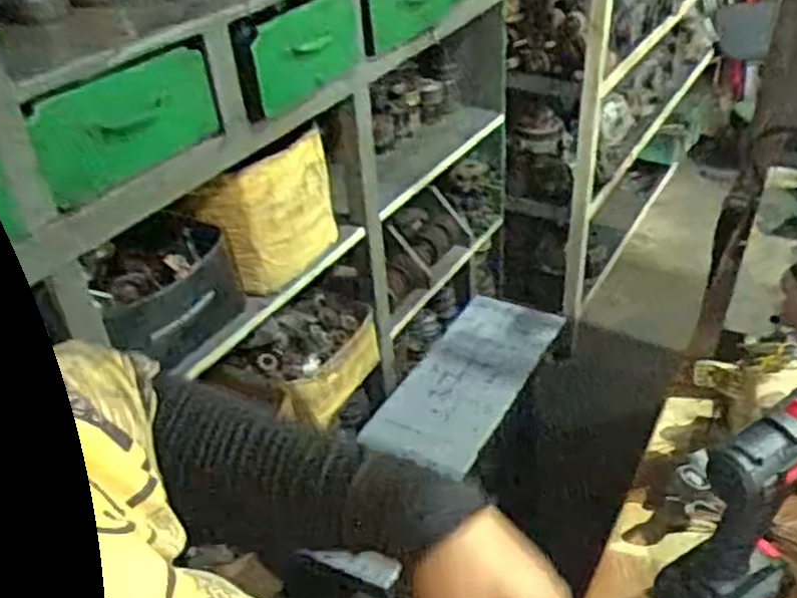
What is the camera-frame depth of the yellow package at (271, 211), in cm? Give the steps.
Edges: (195, 218), (321, 134)
Real span parallel to the image plane ≈ 24.3 cm
Span in pixels = sqrt((321 - 195)^2 + (218 - 134)^2) = 151 px
Focal length ≈ 790 px
Distance from the camera = focal length * real span / span in pixels = 790 * 24.3 / 151 = 127.1 cm
